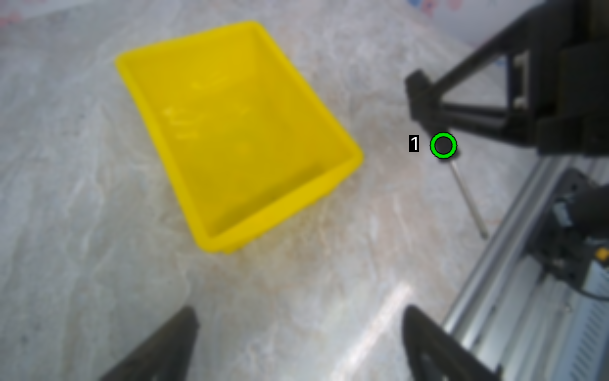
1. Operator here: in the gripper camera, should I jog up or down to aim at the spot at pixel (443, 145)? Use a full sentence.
For the fingers to point right at the spot at pixel (443, 145), the wrist-cam view says move up.
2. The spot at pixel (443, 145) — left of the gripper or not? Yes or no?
no
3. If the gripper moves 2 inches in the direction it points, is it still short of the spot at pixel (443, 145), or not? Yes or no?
yes
